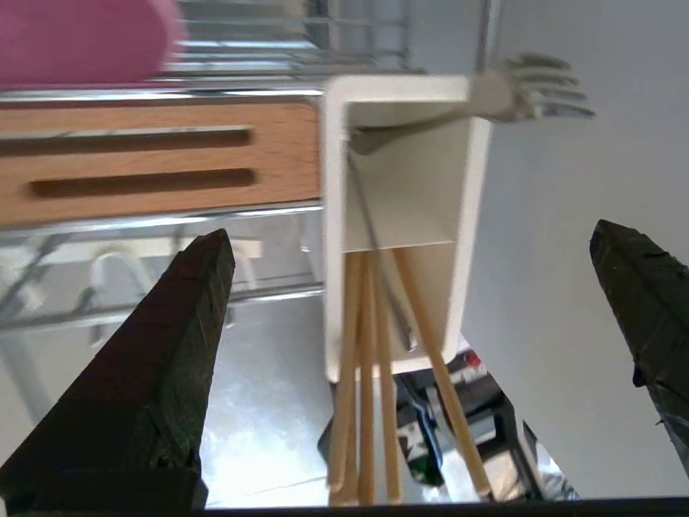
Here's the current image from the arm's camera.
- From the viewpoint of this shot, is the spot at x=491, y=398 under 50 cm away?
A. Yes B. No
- B
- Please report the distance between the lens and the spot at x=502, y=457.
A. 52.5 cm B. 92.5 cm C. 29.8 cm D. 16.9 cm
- B
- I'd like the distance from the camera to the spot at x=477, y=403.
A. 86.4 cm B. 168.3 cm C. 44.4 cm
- A
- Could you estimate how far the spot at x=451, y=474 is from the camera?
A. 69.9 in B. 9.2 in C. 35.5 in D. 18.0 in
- C
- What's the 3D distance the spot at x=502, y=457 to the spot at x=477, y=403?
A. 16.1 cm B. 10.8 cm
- A
